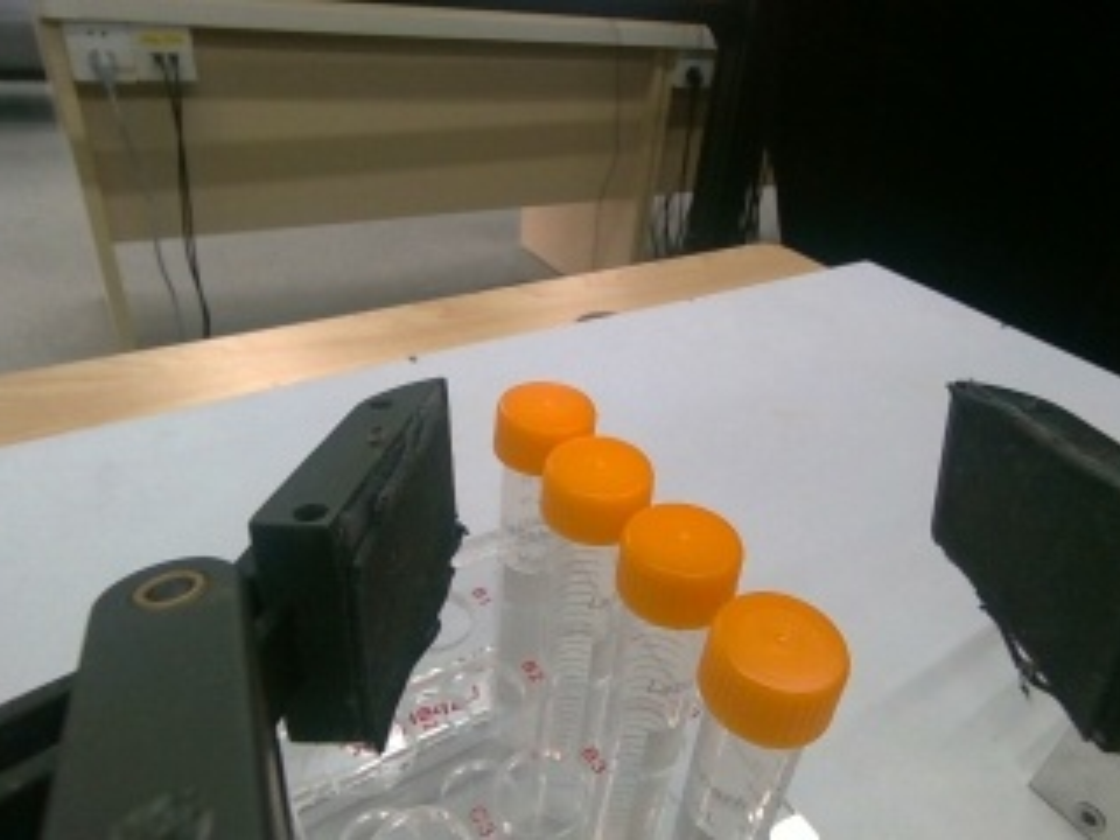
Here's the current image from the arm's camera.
the orange cap @ 775,659 - width:
0.019 m
